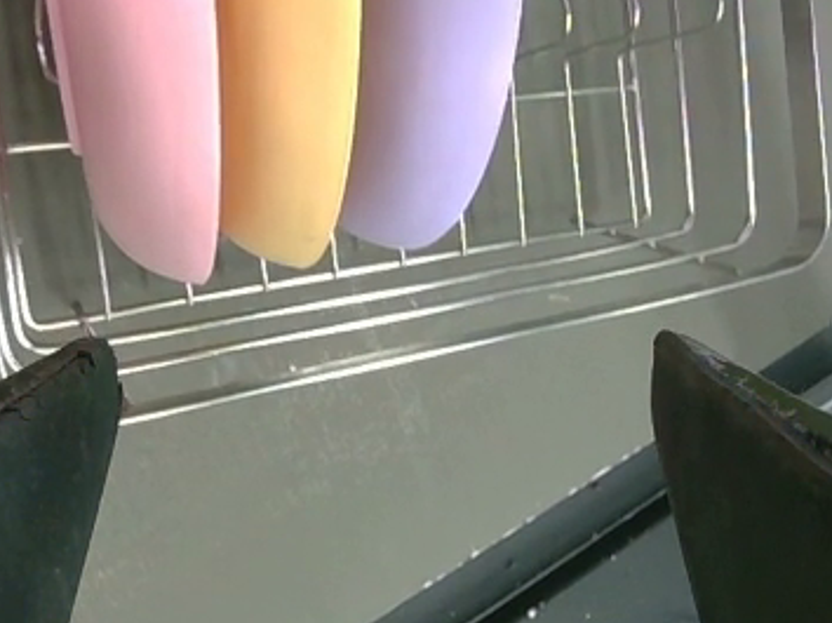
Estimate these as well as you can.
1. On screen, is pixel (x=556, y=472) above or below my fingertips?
below
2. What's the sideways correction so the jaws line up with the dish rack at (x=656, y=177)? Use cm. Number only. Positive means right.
14.0
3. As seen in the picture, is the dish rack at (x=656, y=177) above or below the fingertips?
above
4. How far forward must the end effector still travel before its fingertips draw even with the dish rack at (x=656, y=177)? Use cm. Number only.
24.3
